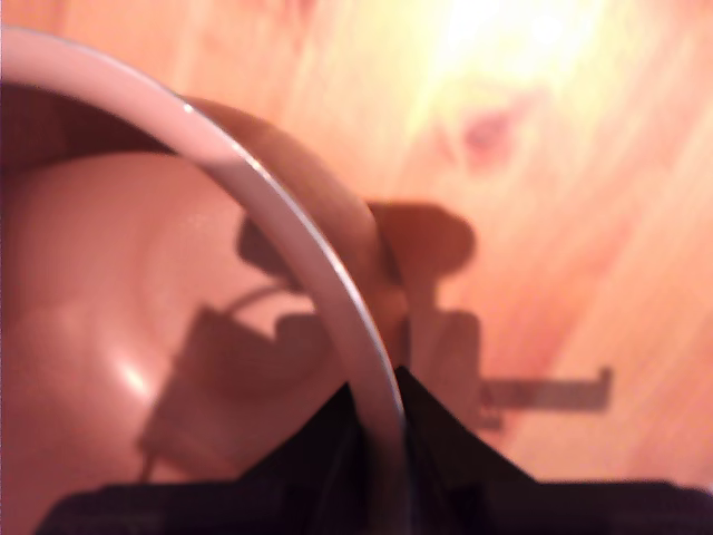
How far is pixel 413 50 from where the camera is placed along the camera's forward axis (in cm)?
19.2

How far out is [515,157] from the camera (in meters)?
0.20

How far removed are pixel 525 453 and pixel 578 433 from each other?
2.5 cm

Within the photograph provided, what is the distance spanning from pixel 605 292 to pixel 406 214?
0.284 feet

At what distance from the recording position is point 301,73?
20.1 centimetres

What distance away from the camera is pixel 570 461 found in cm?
22.8

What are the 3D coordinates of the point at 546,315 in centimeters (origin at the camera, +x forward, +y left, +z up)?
(21.2, -7.8, -2.1)

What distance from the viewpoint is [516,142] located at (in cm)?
19.5

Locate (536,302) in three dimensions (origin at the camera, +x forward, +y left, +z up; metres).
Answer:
(0.211, -0.073, -0.015)

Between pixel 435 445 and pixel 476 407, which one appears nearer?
pixel 435 445

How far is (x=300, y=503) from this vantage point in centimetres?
6.5

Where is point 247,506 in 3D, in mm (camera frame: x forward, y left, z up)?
(55, 12, -26)

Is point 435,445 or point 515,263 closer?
point 435,445

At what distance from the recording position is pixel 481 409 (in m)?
0.23

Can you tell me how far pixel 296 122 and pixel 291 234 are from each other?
0.423 feet

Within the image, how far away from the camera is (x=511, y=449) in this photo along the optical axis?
0.23 m

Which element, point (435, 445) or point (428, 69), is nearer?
point (435, 445)

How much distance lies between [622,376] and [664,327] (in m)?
0.03

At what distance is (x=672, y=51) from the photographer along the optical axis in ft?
0.59

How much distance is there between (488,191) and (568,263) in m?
0.04

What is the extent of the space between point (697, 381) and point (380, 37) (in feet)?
0.62
